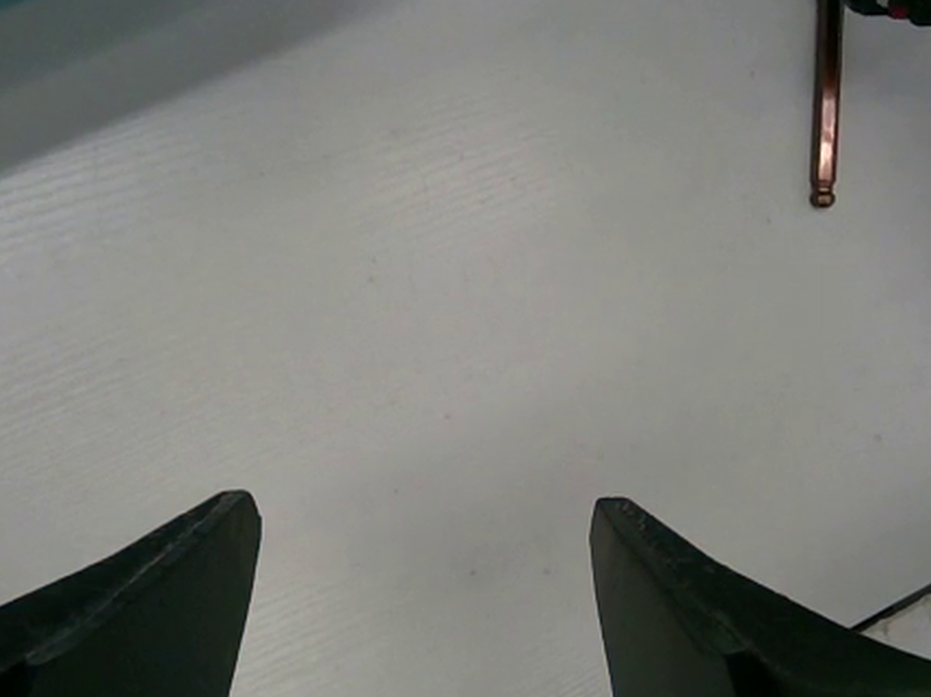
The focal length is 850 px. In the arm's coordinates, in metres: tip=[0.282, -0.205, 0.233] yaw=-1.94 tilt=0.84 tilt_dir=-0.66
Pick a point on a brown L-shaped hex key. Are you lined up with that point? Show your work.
Brown L-shaped hex key: at (836, 68)
Spot straight below the gripper: (283, 414)
Error right in the image ≈ 0.257 m
Error up in the image ≈ 0.161 m
Image right, in the arm's axes = (cos(yaw), sin(yaw)) = (cos(-1.94), sin(-1.94)) = (-0.361, -0.933)
Image up, in the arm's axes = (-sin(yaw), cos(yaw)) = (0.933, -0.361)
Move = error right × image right + error up × image up = 0.257 × (-0.361, -0.933) + 0.161 × (0.933, -0.361) = (0.057, -0.298) m
Goal = tip + move = (0.282, -0.205) + (0.057, -0.298) = (0.339, -0.503) m
Distance to move = √(0.057² + (-0.298)²) = 0.303 m
Lined up (within 0.02 m)? 0.303 ≥ 0.02, so no
